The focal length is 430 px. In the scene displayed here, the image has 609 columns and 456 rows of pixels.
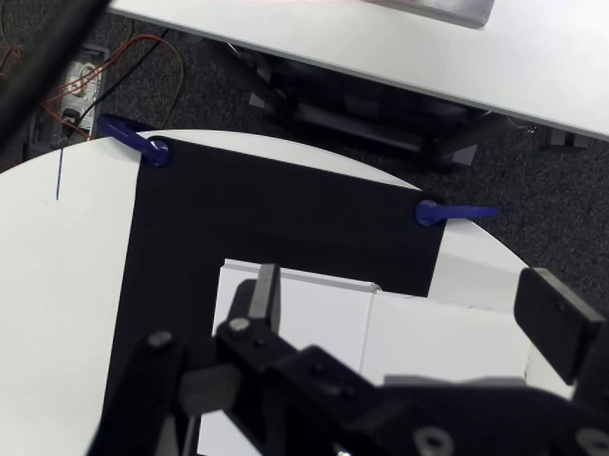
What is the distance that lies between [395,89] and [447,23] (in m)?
0.685

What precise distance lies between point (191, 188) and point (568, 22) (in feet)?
1.486

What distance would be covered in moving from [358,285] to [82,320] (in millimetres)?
369

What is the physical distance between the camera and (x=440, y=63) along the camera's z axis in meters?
0.462

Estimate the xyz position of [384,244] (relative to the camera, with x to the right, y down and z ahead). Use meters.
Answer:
(0.094, 0.019, 0.510)

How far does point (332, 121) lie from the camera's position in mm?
1161

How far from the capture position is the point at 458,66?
0.460 m

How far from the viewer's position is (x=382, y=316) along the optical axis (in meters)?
0.483

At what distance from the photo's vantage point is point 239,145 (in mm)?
524

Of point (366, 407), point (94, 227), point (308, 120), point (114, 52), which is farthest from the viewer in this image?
point (114, 52)

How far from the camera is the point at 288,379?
0.292ft

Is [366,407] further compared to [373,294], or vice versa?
[373,294]

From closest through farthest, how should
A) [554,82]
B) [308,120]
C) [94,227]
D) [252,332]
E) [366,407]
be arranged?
[366,407] → [252,332] → [554,82] → [94,227] → [308,120]

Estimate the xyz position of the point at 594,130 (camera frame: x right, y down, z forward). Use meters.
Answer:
(0.306, -0.103, 0.453)

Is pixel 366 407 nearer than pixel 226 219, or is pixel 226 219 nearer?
pixel 366 407

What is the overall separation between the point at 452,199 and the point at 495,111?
782 millimetres

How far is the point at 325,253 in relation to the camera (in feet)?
1.709

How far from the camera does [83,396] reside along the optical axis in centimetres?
59.4

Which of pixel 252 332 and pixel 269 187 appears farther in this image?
pixel 269 187

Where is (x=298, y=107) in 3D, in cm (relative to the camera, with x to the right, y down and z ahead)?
(-1.6, -32.8, 118.3)

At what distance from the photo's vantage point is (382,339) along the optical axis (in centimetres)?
48.6

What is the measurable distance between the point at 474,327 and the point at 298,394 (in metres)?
0.437

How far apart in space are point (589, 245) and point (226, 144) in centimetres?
111.7
